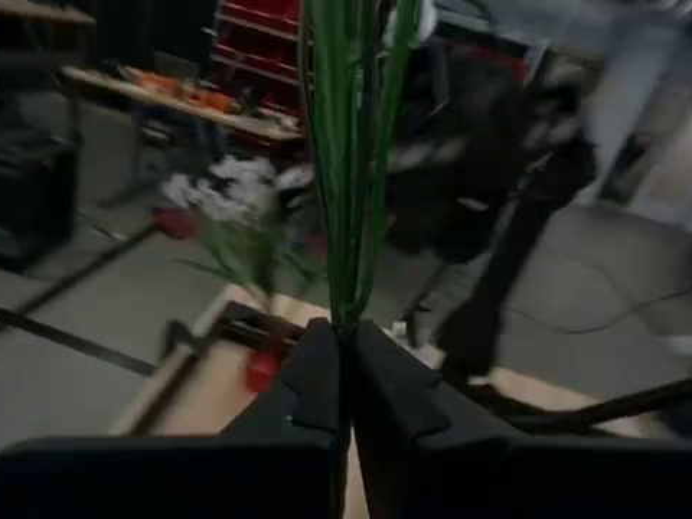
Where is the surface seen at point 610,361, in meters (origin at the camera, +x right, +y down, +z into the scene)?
(1.542, 0.597, 2.849)

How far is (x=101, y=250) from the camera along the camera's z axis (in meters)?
2.524

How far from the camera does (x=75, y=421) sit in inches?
58.96

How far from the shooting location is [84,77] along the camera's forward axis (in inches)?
110.69

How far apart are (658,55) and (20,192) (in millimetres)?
5284

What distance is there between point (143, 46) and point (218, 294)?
2.390m

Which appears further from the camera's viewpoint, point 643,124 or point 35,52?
point 643,124

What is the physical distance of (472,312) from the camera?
0.687 metres

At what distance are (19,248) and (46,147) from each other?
50.9cm

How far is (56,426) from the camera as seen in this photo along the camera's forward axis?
1.458 m

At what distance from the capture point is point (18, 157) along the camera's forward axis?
6.401 feet

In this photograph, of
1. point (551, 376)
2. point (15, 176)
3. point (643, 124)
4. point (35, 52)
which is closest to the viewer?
point (15, 176)

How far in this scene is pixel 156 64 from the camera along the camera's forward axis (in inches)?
124.34

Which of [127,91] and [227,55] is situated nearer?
[127,91]

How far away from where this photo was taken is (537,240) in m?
0.619

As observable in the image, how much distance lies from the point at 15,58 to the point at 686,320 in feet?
17.654

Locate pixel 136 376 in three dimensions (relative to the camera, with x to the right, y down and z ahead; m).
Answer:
(-0.828, 0.463, 1.766)

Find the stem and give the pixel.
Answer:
[351,159]
